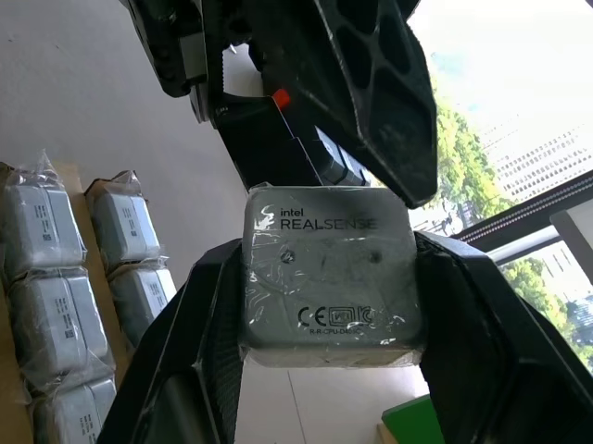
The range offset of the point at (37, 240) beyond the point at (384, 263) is 0.078 m.
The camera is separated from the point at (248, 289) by 0.083 m.
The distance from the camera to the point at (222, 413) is 0.066 m.
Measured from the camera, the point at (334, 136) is 0.069 m away.
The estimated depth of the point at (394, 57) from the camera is 0.067 m.
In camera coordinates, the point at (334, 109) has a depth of 0.066 m.
